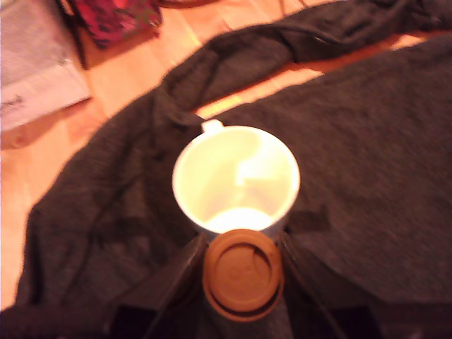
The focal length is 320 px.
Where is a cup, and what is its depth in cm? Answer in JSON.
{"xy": [236, 174], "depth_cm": 26.1}
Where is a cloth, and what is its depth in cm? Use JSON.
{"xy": [364, 128], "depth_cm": 31.0}
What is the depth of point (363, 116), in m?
0.32
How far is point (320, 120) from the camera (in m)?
0.32
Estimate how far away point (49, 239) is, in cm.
26.1
